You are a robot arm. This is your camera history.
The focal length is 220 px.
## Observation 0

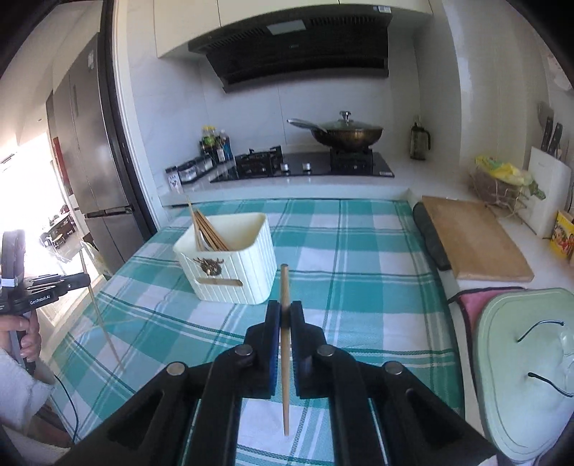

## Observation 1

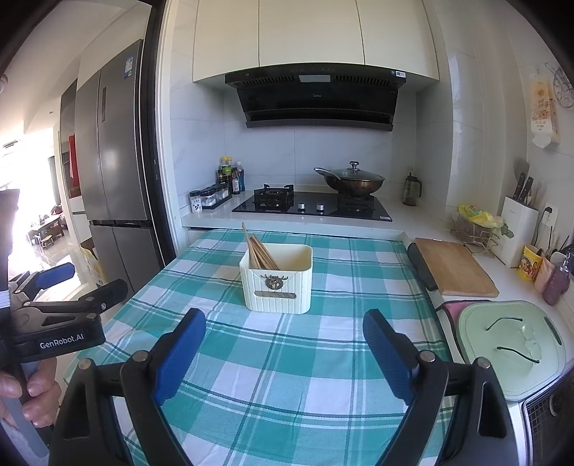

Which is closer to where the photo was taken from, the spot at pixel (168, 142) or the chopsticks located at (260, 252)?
the chopsticks located at (260, 252)
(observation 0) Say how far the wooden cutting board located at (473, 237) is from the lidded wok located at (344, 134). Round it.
59 cm
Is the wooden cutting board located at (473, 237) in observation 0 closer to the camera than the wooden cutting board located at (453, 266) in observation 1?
yes
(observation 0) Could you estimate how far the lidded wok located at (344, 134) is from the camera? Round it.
73 cm
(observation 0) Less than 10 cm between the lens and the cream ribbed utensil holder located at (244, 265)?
no
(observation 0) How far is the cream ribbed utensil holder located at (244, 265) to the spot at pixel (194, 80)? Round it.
129 cm
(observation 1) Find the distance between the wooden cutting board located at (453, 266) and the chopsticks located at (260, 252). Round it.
57 cm
